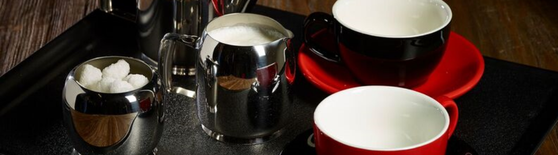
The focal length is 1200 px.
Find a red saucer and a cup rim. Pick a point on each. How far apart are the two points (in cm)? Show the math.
Red saucer: pixel (437, 84), depth: about 99.6 cm
Cup rim: pixel (384, 89), depth: about 86.4 cm
Offset in the image plane: about 5.5 cm
Depth offset = 99.6 - 86.4 = 13.2 cm
Distance = sqrt(offset in the image plane^2 + depth offset^2) = sqrt(5.5^2 + 13.2^2) = 14.3 cm
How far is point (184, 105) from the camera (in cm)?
96.3
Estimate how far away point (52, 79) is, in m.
0.994
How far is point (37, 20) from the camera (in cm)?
116.2
